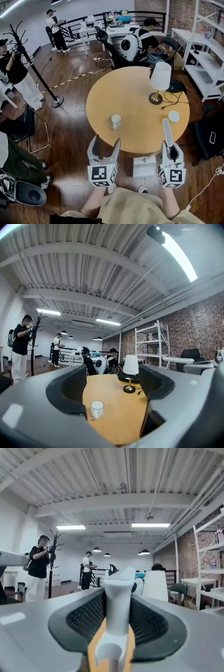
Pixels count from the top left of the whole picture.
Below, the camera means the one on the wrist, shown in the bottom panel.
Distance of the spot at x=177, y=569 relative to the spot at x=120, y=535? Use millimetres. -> 2831
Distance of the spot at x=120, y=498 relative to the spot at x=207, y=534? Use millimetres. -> 2449
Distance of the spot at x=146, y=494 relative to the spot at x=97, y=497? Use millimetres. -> 1253
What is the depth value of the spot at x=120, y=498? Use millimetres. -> 2052
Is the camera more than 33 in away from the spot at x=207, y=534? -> yes
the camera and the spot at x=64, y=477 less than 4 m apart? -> yes
